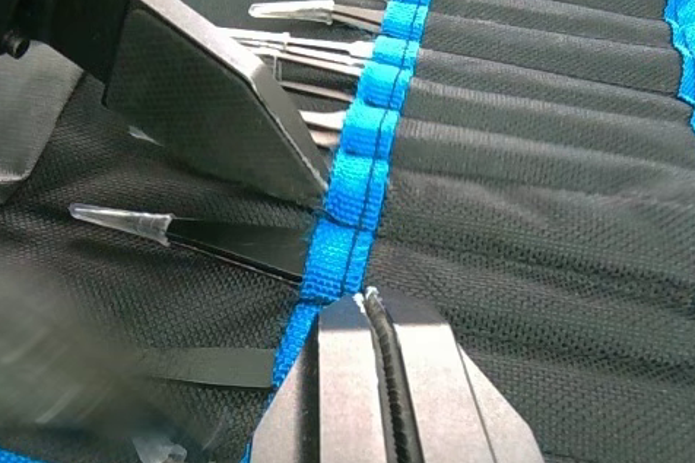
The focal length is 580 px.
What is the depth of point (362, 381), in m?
0.068
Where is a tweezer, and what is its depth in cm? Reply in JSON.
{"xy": [329, 10], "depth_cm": 18.3}
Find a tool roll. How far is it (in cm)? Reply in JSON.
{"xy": [542, 178], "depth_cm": 13.8}
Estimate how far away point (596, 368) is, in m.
0.109
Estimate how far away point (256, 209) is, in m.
0.130
